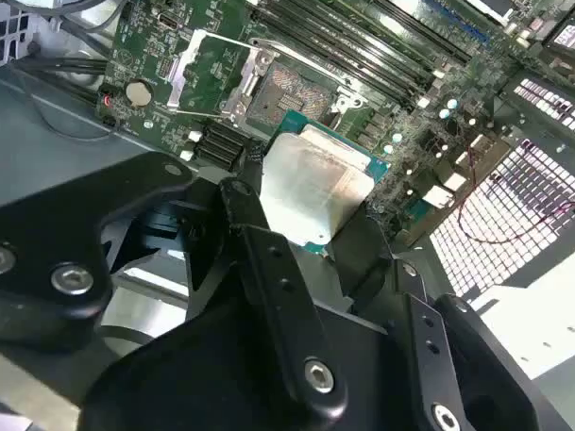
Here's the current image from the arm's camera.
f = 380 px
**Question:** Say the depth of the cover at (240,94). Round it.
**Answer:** 30cm.

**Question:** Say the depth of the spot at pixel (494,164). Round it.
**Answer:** 30cm.

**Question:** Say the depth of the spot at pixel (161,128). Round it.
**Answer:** 32cm.

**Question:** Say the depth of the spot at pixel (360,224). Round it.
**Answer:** 14cm.

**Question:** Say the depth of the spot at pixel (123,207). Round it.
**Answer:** 8cm.

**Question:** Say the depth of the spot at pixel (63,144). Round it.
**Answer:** 28cm.

